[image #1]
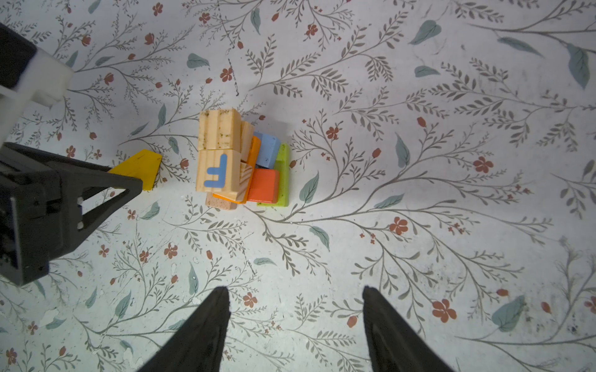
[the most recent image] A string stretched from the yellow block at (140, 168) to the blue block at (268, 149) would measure 15.8 centimetres.
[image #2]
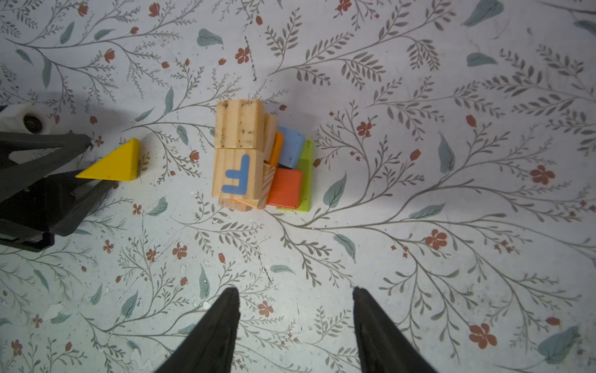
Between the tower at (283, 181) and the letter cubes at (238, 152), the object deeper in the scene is the tower.
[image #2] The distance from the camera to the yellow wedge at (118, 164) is 21.7 centimetres.
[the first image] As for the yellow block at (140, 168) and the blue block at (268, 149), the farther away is the yellow block.
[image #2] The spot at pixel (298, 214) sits 19.8 centimetres from the camera.
